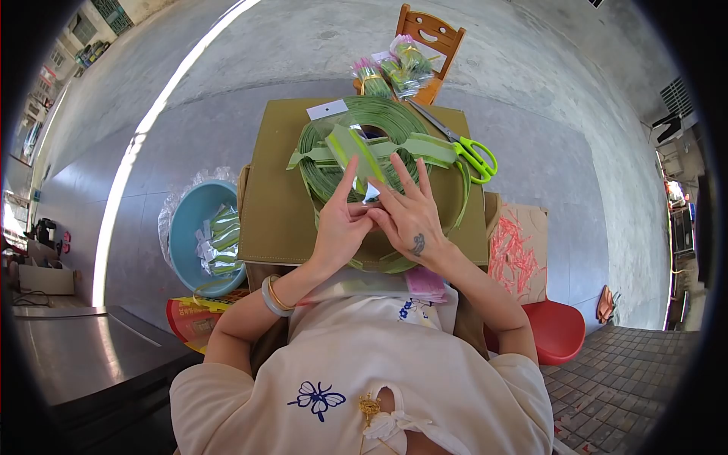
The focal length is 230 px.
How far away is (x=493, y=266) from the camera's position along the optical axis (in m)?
0.574

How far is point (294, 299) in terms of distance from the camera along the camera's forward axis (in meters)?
0.296

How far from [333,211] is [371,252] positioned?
0.425 ft

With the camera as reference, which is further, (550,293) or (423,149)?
(550,293)

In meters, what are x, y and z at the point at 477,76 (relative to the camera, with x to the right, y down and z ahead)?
(0.760, -0.975, 1.105)

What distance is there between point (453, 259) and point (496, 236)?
393 mm

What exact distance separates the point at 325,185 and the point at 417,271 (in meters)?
0.215

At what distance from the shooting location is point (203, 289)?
0.574 metres

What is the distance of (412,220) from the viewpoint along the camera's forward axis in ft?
0.901

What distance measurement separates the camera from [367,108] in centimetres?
38.2

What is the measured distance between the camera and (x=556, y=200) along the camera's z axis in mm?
956

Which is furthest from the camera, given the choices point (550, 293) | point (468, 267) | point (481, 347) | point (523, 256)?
point (550, 293)

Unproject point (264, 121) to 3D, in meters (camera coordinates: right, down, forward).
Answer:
(-0.198, -0.227, 0.430)

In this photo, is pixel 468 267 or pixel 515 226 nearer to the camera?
pixel 468 267

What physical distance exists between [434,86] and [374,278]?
29.47 inches

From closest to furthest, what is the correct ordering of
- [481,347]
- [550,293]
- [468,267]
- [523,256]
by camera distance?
[468,267]
[481,347]
[523,256]
[550,293]

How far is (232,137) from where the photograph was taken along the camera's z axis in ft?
3.289

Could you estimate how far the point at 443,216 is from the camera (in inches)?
15.51

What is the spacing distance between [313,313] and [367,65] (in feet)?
2.467

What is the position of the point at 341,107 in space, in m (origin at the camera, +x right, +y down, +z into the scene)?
(-0.030, -0.214, 0.373)

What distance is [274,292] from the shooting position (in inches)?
11.33

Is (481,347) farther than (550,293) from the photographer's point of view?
No

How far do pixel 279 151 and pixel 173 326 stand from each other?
597 mm
